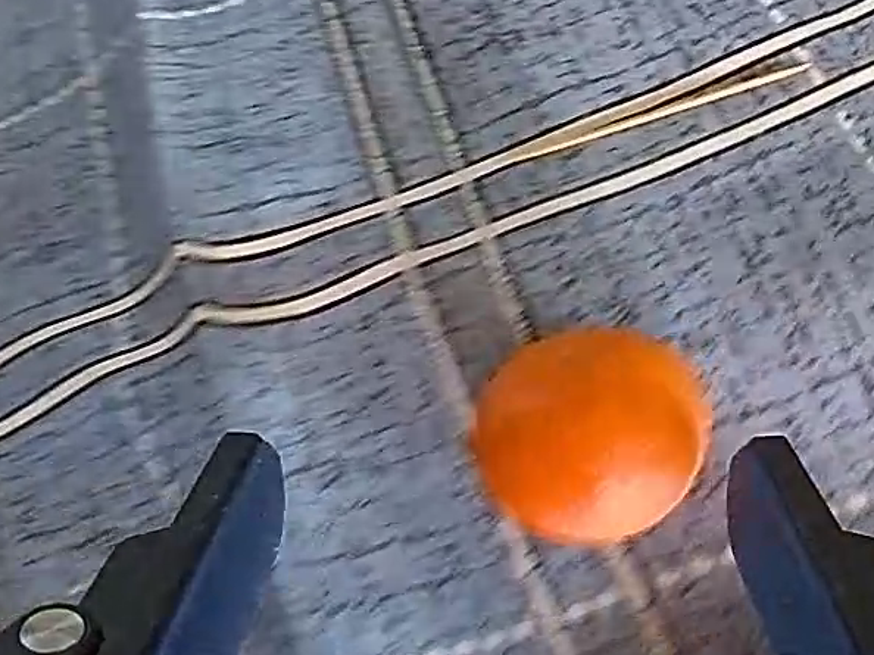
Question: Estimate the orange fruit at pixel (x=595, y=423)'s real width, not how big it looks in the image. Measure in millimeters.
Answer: 37 mm

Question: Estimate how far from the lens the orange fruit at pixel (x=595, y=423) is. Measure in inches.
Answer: 5.0 in

